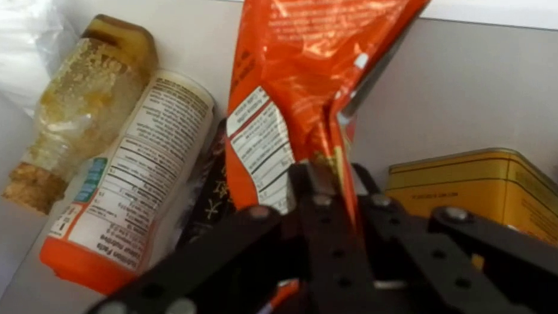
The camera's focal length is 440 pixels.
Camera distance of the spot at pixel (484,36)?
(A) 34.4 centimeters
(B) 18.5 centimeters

B

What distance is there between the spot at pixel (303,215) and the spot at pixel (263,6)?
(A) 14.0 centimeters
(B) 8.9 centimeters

B

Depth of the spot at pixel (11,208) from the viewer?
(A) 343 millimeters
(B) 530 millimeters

A

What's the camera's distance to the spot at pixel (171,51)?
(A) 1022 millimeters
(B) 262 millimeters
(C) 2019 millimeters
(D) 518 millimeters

B

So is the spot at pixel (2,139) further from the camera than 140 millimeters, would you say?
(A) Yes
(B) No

A

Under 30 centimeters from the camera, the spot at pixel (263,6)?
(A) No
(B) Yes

B

